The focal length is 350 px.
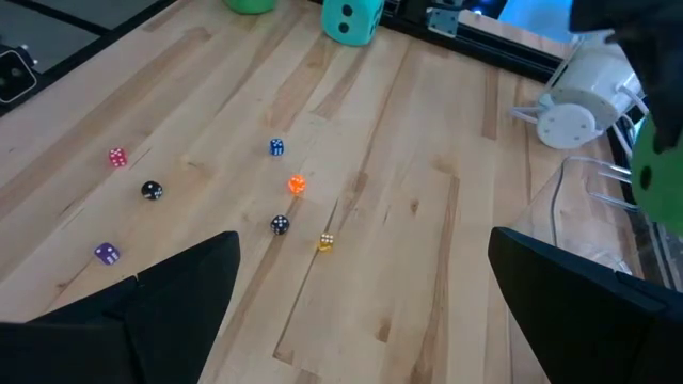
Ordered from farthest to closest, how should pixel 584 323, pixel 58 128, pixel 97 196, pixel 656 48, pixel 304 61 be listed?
pixel 304 61 > pixel 58 128 > pixel 97 196 > pixel 656 48 > pixel 584 323

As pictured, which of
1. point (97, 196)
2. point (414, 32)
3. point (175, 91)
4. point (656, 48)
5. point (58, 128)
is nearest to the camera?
point (656, 48)

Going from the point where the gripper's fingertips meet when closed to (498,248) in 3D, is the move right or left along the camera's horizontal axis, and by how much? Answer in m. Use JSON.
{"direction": "right", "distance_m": 0.040}

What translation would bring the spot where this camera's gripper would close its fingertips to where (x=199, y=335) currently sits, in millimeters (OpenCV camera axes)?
(-44, 16, -27)

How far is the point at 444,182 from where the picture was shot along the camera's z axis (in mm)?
424

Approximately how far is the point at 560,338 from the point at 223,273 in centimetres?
8.6

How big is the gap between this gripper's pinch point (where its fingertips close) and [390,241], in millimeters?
257

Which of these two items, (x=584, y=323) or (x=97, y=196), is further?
(x=97, y=196)

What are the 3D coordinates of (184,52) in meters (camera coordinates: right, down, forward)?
(-0.215, -0.189, 0.478)

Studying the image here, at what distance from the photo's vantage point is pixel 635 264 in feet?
1.322

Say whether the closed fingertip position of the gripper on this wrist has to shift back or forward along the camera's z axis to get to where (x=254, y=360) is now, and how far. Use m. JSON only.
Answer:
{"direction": "forward", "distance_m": 0.164}

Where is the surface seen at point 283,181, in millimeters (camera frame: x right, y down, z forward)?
(-61, -8, 381)

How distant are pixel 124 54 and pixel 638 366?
556 mm

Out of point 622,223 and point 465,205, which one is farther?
point 622,223

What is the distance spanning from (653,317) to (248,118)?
0.417m

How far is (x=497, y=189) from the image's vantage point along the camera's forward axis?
0.434 meters

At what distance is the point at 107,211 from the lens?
0.323 metres

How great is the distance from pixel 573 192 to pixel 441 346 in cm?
29.8

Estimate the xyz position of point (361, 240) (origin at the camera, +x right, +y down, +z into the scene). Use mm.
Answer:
(22, 52, 355)

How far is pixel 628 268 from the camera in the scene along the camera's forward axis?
0.397 m

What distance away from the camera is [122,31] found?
0.477 meters

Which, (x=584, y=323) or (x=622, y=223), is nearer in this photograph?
(x=584, y=323)

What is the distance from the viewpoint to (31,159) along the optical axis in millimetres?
340

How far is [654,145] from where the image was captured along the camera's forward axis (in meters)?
0.220

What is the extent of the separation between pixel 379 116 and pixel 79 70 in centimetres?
37.9

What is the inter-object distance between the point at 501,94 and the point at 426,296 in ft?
1.279

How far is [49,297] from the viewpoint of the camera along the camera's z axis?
273mm
